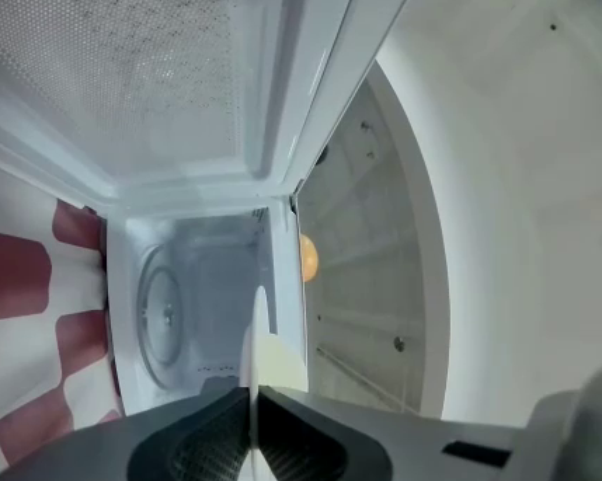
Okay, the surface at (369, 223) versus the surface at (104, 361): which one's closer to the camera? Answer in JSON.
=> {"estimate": "surface at (104, 361)"}
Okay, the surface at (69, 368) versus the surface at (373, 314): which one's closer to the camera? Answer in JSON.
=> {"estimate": "surface at (69, 368)"}
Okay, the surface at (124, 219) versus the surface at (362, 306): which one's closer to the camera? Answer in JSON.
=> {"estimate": "surface at (124, 219)"}
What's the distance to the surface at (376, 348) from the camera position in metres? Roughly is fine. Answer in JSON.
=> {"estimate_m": 3.5}
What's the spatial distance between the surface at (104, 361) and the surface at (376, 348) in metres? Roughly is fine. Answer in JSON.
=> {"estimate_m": 4.1}
